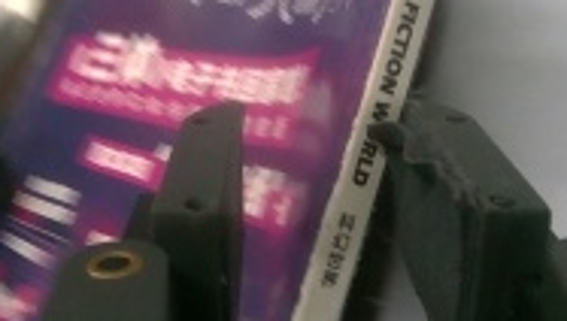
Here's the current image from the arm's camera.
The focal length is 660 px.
depth of the point at (529, 216): 7.2 centimetres
the point at (56, 186) depth from viewpoint: 22.3 centimetres
depth of the point at (471, 210): 7.5 centimetres
